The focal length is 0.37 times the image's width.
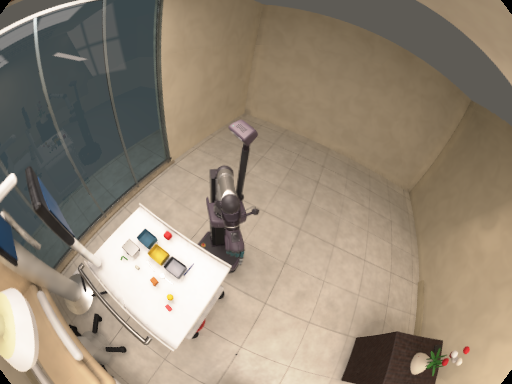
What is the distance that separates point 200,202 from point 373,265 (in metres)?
2.881

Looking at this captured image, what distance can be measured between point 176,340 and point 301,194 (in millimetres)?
2798

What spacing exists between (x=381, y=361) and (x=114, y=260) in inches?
102.02

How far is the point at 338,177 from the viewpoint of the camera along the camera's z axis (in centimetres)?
369.7

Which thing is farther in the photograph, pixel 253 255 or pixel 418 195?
pixel 418 195

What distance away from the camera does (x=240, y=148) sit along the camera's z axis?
148.28 inches

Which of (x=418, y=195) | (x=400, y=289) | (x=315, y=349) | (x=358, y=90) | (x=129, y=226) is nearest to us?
(x=129, y=226)

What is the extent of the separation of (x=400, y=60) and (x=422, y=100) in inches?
38.13

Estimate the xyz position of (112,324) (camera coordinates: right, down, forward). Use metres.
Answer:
(-1.643, 1.517, 1.310)

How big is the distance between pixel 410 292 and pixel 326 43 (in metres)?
4.997

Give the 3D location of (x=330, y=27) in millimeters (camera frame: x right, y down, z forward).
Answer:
(1523, -3363, 2572)

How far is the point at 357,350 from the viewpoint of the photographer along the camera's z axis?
1.430m

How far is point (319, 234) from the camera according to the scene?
2.672 m

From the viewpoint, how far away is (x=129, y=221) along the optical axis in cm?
136.3

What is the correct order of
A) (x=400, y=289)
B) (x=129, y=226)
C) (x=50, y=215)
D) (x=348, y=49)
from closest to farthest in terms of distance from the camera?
(x=50, y=215) → (x=129, y=226) → (x=400, y=289) → (x=348, y=49)

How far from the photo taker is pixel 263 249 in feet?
7.812

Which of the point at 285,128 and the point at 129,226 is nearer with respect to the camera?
the point at 129,226

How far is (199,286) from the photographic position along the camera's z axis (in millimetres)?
1157

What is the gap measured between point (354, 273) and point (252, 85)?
4.648m

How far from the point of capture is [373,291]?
2106mm

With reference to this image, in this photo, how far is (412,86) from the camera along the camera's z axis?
2.485 meters

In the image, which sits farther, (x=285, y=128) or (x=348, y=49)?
(x=285, y=128)

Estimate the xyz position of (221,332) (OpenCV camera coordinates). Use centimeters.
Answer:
(-37.0, 150.9, 159.9)
